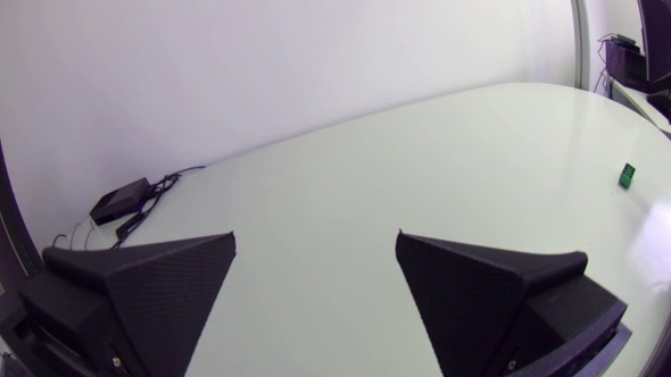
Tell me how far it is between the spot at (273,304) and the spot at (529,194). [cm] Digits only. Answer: 42.1
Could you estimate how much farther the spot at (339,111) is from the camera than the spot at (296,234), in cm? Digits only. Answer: 32.5
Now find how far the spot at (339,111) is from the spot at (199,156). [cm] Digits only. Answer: 44.5
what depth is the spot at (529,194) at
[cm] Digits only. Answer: 33.8
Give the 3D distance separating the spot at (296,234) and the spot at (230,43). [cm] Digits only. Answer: 51.7
